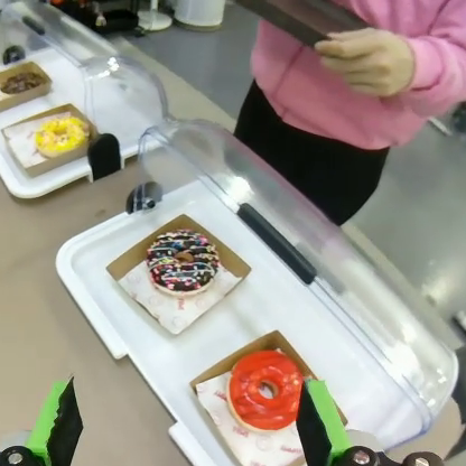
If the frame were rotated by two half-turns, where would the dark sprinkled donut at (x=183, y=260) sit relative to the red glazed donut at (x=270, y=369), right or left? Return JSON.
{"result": "left"}
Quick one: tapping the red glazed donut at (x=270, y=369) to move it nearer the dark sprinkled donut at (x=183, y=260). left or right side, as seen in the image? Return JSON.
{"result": "right"}
